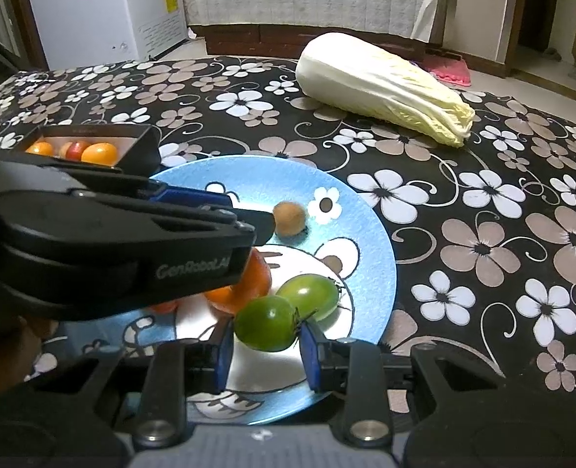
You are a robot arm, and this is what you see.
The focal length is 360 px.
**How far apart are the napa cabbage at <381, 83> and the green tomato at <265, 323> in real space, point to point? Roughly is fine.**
Roughly 30 cm.

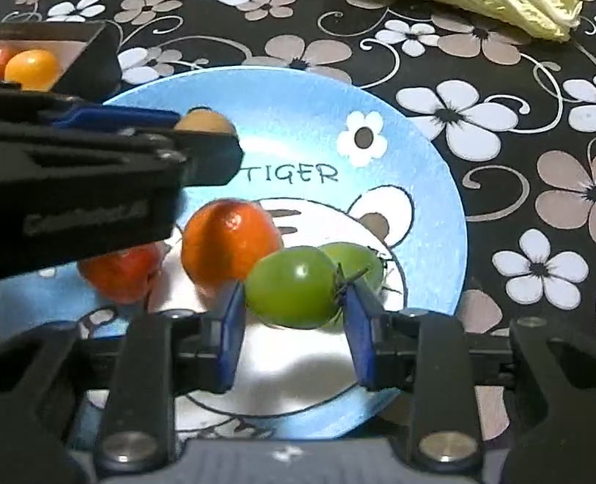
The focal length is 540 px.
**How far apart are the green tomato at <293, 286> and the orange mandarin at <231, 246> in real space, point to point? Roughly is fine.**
Roughly 7 cm.

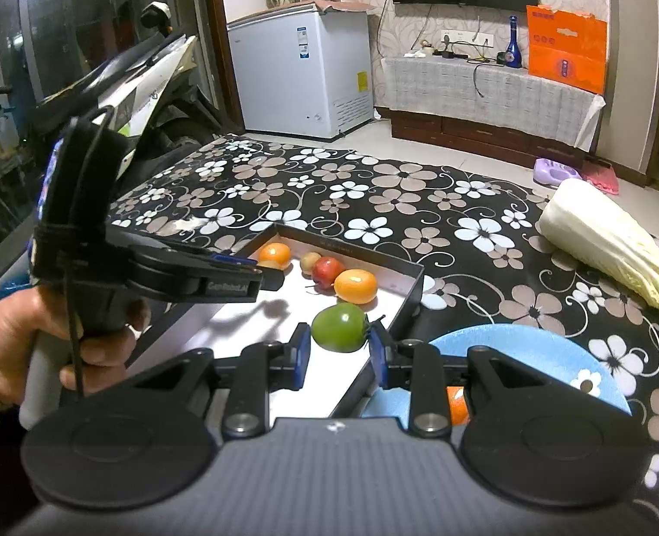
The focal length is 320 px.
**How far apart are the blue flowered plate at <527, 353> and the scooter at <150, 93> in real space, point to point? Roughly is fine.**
Roughly 129 cm.

